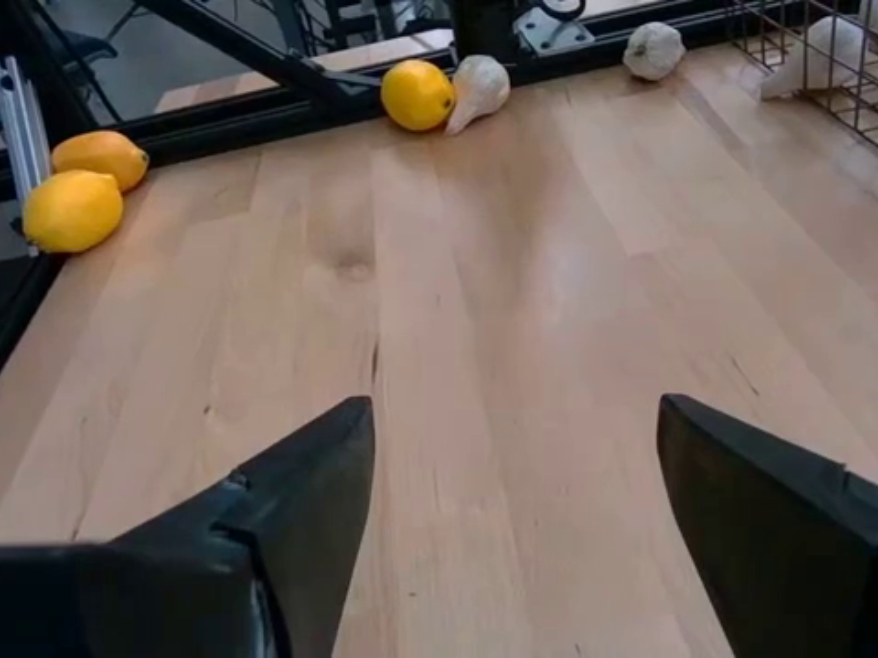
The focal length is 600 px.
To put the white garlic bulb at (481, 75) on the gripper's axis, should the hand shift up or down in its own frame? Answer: up
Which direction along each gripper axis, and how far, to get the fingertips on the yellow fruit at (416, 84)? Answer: left by 4.1 centimeters, up by 7.0 centimeters, forward by 39.2 centimeters
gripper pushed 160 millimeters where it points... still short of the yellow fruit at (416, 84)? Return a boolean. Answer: true
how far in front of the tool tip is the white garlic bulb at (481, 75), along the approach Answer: around 39.5 centimeters
